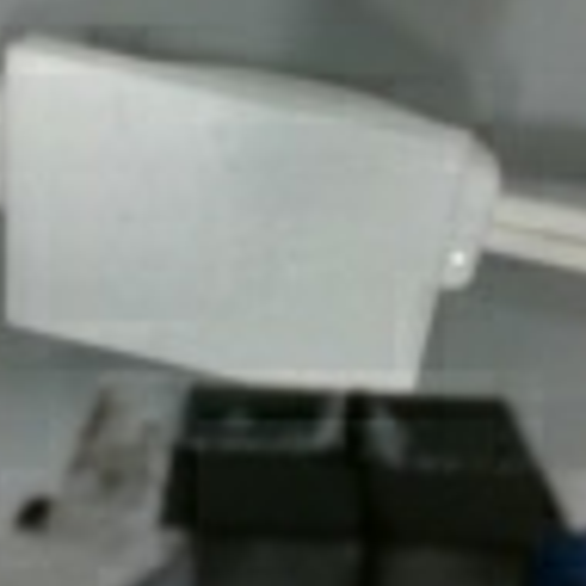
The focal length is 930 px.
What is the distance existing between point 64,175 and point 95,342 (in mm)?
18

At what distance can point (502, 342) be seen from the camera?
0.416 ft

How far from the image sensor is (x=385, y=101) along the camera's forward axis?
108 millimetres

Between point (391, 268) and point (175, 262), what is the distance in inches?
0.84

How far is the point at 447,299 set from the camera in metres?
0.124

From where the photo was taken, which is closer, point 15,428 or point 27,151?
point 27,151

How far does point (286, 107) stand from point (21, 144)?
0.026m

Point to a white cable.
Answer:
[564, 237]

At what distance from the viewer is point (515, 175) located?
0.114 metres

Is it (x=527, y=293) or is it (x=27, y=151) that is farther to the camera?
(x=527, y=293)

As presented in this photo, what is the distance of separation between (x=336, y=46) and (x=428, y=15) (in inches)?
0.43

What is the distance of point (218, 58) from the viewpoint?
10.8cm

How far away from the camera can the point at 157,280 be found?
0.094 meters

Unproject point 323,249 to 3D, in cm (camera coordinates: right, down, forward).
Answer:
(0.3, -0.4, 9.0)

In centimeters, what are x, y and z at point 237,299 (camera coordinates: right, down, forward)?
(-0.6, 0.1, 9.4)

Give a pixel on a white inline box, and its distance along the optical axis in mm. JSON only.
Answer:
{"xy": [231, 218], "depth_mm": 90}

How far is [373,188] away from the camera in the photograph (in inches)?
3.45

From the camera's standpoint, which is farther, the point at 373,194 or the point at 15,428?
the point at 15,428

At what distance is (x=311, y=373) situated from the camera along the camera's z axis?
3.80 inches
